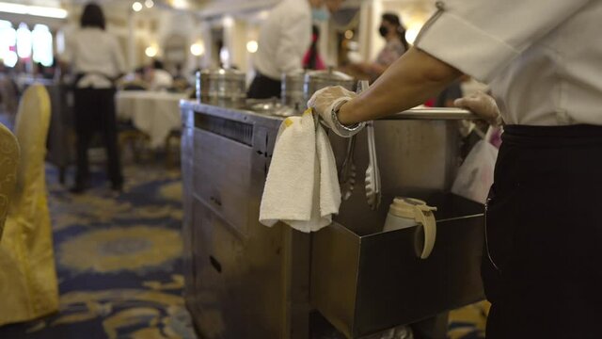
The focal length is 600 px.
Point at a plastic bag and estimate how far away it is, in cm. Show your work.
Pixel: (476, 172)
Edges: (467, 198), (488, 142)
Span in pixels = √((488 - 467)² + (198 - 142)²) = 60 px
Physical span ≈ 16.1 cm
Depth = focal length × physical span / span in pixels = 600 × 16.1 / 60 = 161.0 cm
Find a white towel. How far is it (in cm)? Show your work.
Pixel: (301, 177)
Edges: (298, 230), (306, 111)
Span in pixels = √((306 - 298)² + (230 - 111)²) = 119 px
Physical span ≈ 24.9 cm
Depth = focal length × physical span / span in pixels = 600 × 24.9 / 119 = 125.5 cm
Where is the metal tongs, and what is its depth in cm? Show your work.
Pixel: (372, 162)
Edges: (364, 80), (374, 209)
Span in pixels = √((374 - 364)² + (209 - 80)²) = 129 px
Physical span ≈ 28.6 cm
Depth = focal length × physical span / span in pixels = 600 × 28.6 / 129 = 133.0 cm
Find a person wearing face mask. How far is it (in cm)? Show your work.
Pixel: (389, 48)
Edges: (369, 78), (400, 20)
Span in pixels = √((400 - 369)² + (78 - 20)²) = 66 px
Physical span ≈ 40.3 cm
Depth = focal length × physical span / span in pixels = 600 × 40.3 / 66 = 366.4 cm
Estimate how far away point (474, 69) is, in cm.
100.5
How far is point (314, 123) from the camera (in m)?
1.270
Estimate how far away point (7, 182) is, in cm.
170.1
